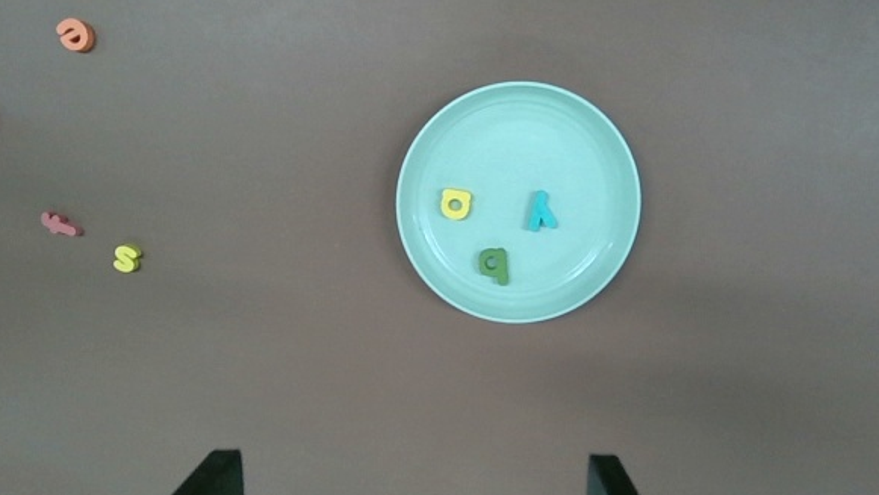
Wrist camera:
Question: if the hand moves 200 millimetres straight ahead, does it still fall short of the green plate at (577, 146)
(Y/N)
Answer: Y

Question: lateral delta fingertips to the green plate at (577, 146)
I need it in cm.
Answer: Right by 11.0 centimetres

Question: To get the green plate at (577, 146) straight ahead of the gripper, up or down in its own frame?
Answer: Up

